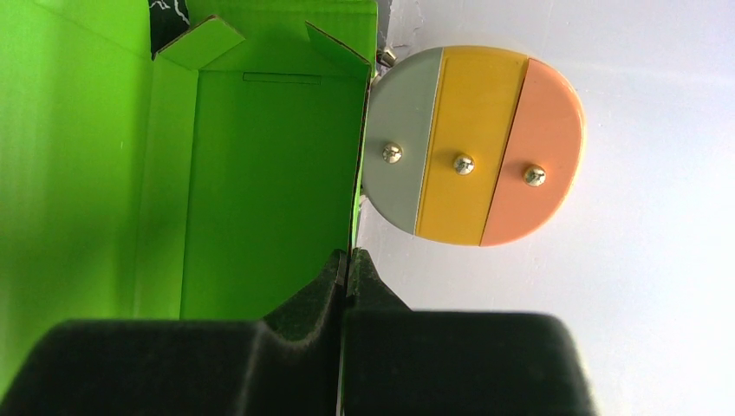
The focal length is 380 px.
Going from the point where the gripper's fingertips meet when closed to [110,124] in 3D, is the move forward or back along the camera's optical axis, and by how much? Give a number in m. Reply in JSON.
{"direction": "back", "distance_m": 0.027}

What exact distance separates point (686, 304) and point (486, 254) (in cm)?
29.1

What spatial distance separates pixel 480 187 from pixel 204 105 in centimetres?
32.1

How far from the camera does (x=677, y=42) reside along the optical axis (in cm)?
50.5

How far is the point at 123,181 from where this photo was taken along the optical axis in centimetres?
12.9

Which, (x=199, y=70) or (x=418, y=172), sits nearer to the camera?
(x=199, y=70)

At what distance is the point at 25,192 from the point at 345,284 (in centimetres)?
8.7

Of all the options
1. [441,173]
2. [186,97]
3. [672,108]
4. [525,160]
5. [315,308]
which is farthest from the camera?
[672,108]

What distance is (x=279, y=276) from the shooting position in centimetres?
15.7

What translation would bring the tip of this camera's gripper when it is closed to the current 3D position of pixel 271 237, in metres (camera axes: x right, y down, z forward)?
(-0.032, -0.007, 0.008)

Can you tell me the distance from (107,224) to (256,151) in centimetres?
5.9

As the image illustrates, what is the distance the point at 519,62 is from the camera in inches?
13.75

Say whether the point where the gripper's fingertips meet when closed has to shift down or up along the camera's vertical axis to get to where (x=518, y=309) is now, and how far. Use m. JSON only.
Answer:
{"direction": "down", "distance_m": 0.138}

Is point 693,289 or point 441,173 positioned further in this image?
point 693,289

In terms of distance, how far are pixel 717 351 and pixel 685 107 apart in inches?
14.10

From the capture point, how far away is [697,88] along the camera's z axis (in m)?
0.508

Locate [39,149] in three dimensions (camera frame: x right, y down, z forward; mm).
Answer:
(-89, -17, 100)

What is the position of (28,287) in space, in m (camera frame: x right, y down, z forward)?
(-0.092, 0.020, 0.101)

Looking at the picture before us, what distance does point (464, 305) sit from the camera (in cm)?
61.2

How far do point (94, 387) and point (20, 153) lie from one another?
0.099 meters

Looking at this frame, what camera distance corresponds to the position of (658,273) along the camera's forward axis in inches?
21.51

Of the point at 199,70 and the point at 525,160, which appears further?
the point at 525,160

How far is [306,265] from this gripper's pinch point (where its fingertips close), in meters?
0.019

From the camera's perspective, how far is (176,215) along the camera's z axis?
0.155 metres

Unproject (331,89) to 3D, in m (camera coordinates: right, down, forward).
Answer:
(-0.015, -0.048, 0.149)

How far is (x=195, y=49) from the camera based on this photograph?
0.145 meters

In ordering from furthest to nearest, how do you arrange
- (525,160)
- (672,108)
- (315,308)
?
(672,108), (525,160), (315,308)
